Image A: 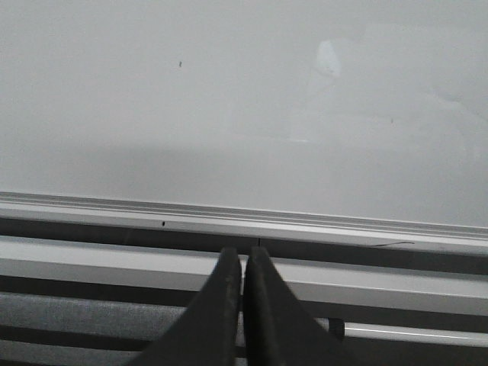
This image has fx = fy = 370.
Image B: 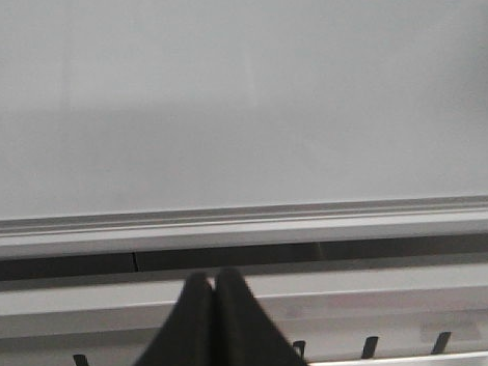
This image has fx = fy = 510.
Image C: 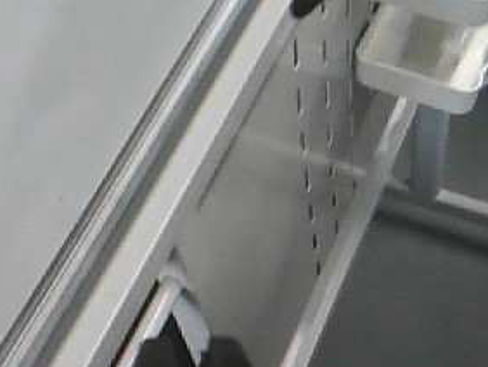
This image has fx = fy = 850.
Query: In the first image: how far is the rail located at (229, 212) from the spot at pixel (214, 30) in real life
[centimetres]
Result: Approximately 11.9 cm
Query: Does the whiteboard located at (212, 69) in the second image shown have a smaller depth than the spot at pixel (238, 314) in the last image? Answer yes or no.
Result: Yes
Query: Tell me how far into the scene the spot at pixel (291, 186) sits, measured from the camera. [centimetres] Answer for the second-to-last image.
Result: Approximately 25.4 cm
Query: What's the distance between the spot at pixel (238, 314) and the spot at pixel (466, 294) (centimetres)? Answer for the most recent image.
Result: Approximately 60.9 cm
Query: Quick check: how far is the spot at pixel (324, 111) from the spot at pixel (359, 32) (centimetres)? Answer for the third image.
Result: Approximately 5.8 cm
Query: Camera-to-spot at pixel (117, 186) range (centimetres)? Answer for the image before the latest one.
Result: Approximately 24.5 cm
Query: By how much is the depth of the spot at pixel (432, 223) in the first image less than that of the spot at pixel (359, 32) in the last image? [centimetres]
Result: 29.8 cm
